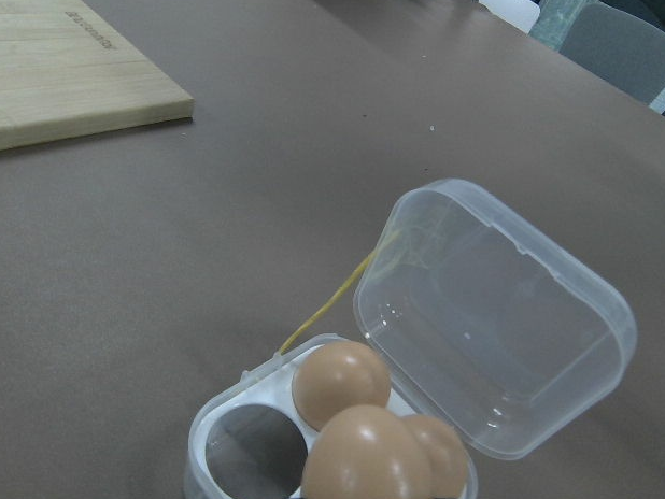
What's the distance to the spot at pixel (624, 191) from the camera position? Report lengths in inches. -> The spot at pixel (624, 191) is at a depth of 24.5in.
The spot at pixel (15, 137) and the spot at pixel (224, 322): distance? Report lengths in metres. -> Between the spot at pixel (15, 137) and the spot at pixel (224, 322), the distance is 0.184m.
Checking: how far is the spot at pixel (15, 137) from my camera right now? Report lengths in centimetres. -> Relative to the camera, the spot at pixel (15, 137) sits at a depth of 31.8cm.
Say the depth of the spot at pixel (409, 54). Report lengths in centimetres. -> From the lens, the spot at pixel (409, 54) is about 73.8cm away.
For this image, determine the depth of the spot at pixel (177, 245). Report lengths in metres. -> The camera is separated from the spot at pixel (177, 245) by 0.309m.
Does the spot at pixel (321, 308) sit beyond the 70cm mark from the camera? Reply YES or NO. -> NO
